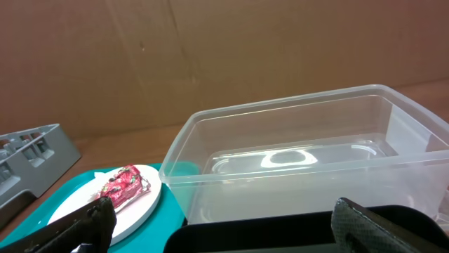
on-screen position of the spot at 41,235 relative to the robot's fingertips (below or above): Below.
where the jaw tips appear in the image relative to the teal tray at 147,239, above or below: Above.
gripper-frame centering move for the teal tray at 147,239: 11 cm left, 20 cm down.
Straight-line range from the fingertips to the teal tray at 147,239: 27 cm.
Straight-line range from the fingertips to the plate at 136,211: 31 cm.
